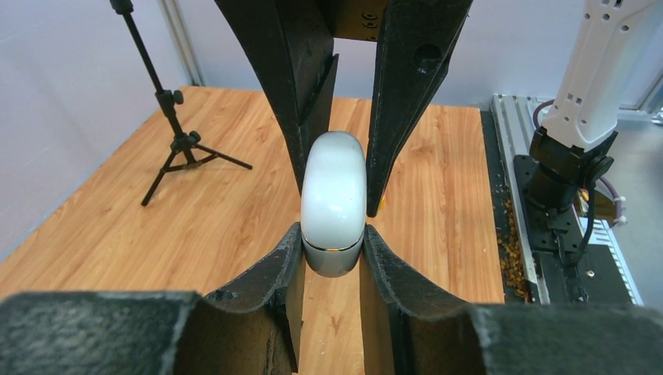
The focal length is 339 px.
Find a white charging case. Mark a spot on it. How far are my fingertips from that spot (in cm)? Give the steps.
Where the fingertips would meet: at (334, 230), depth: about 14.9 cm
White charging case: at (335, 205), depth: about 10.8 cm
Forward = object depth - fingertip depth = 10.8 - 14.9 = -4.1 cm
Right of the fingertips: about 0.1 cm
Down from the fingertips: about -1.3 cm
Total distance = sqrt(forward^2 + right^2 + down^2) = sqrt((-4.1)^2 + 0.1^2 + (-1.3)^2) = 4.3 cm
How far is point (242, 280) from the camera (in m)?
0.09
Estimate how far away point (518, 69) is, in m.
0.70
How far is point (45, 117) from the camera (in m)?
0.53
